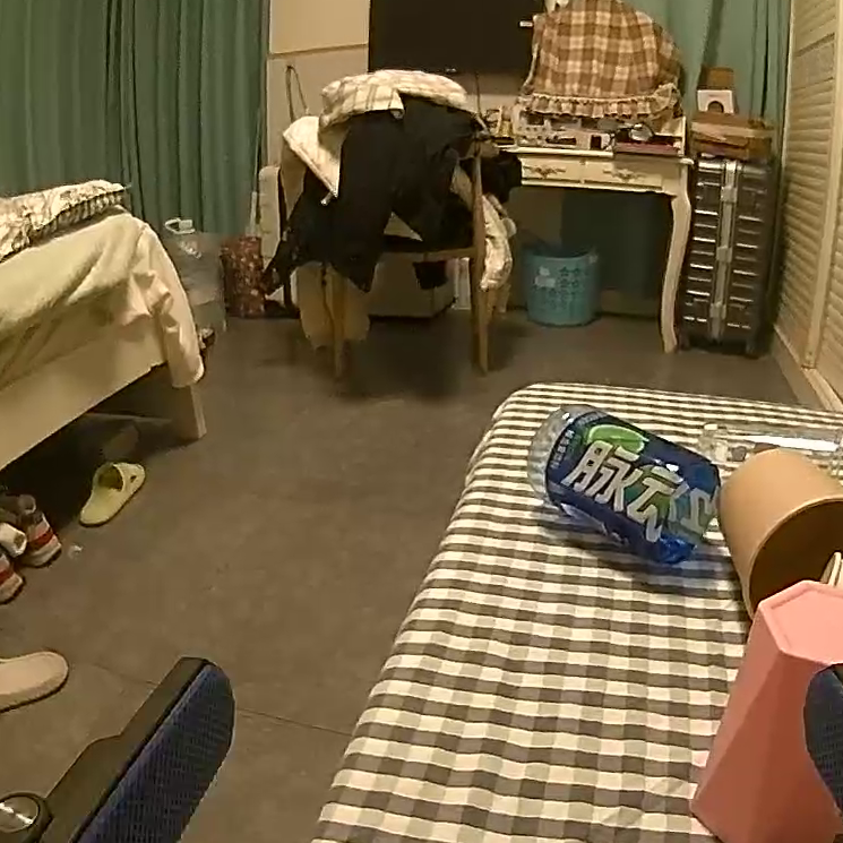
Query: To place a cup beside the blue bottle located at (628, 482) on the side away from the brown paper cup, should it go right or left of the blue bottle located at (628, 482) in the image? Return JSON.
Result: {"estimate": "left"}
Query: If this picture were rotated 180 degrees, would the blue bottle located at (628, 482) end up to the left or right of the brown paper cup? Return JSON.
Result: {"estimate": "right"}
